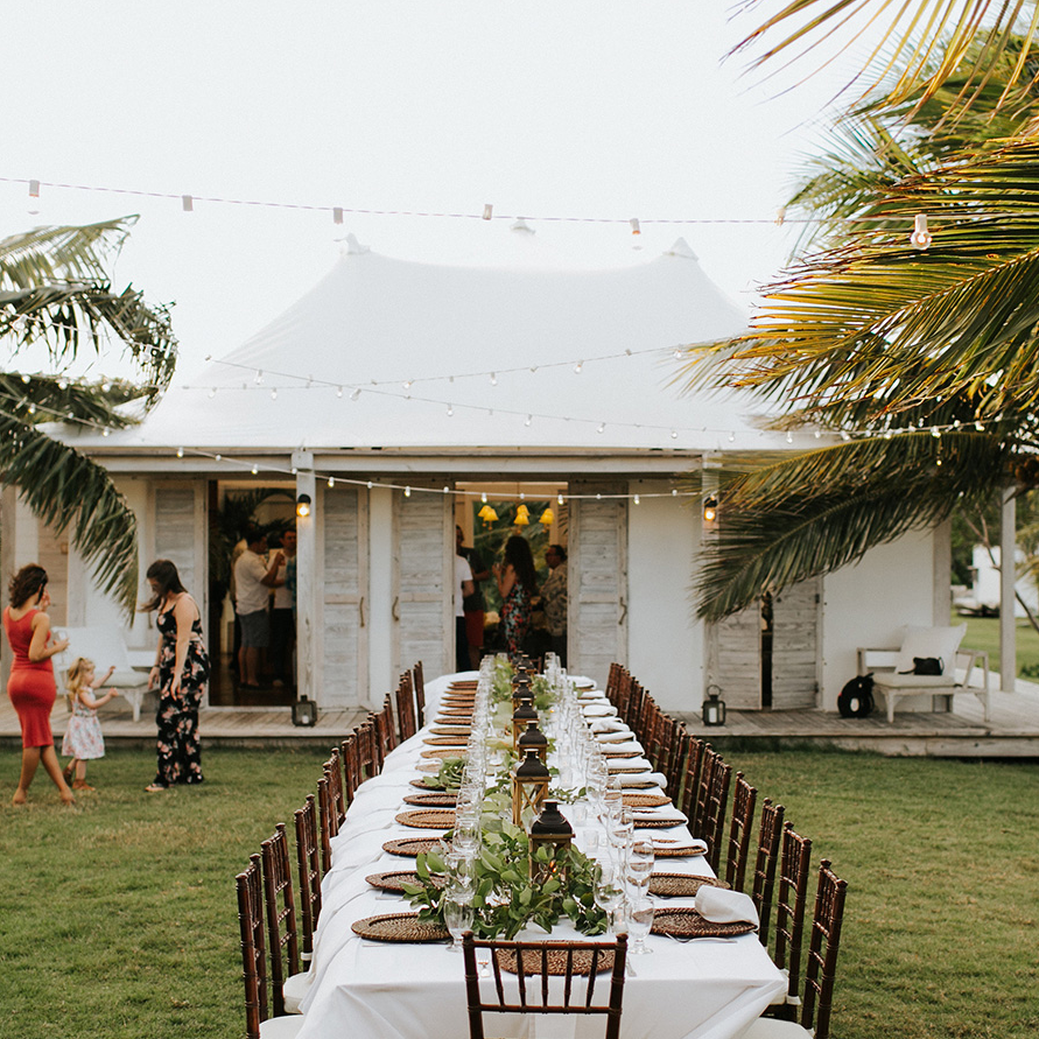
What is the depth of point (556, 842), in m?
3.289
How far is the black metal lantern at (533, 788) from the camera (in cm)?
390.8
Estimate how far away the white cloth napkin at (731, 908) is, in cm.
341.8
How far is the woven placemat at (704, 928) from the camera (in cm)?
334.0
